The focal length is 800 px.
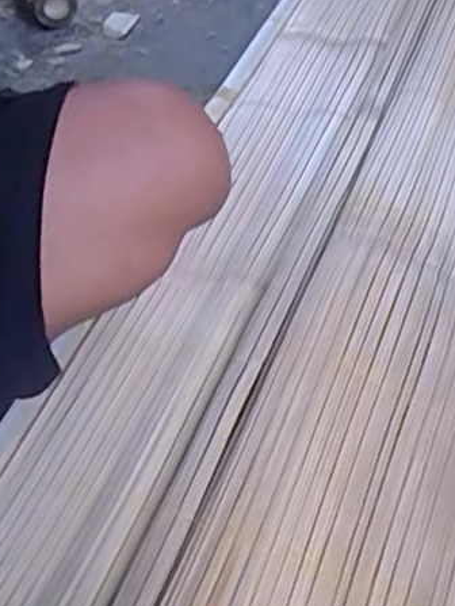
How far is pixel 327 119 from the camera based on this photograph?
37.25 inches

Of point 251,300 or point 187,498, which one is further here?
point 251,300

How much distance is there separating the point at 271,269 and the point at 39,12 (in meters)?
0.714

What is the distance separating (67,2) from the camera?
1266 millimetres

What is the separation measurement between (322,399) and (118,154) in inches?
11.26

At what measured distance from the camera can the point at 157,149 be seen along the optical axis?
462mm

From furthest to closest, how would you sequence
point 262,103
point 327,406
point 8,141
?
point 262,103, point 327,406, point 8,141

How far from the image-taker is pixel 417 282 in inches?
27.43

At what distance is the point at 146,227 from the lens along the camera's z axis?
1.577 ft

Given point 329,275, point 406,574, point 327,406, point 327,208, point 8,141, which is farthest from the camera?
point 327,208

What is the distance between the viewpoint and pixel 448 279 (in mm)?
711

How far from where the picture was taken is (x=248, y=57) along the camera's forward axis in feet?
3.527

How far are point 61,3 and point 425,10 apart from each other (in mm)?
575

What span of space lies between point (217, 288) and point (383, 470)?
0.282m

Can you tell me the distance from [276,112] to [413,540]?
0.590 meters

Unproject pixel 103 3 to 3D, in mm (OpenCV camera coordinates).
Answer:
(-207, -501, 1317)

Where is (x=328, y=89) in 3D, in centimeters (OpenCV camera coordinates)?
(12.8, -27.1, 99.3)

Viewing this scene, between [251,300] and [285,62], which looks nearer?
[251,300]

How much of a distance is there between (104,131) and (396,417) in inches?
13.11

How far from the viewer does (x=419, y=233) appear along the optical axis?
0.723 metres

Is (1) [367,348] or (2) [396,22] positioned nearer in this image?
(1) [367,348]

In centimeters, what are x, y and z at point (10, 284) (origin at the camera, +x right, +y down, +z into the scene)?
(-12.9, -1.1, 48.2)

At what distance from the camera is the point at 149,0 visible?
4.284 feet
